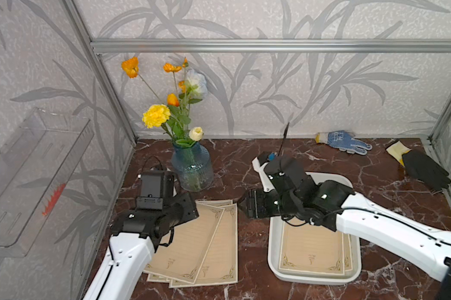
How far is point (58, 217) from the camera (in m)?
0.857
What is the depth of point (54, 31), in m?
0.836
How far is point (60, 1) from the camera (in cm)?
83.8
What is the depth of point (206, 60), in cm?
102.0
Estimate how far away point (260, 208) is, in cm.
68.2
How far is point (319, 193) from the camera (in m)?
0.575
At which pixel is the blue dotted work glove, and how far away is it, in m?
(338, 139), 1.203 m
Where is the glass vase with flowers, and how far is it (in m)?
(193, 168), 1.000 m
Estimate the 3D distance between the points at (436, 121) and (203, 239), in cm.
95.8
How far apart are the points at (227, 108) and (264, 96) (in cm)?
14.8
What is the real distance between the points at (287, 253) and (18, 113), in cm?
75.6
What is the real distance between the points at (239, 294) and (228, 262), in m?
0.095
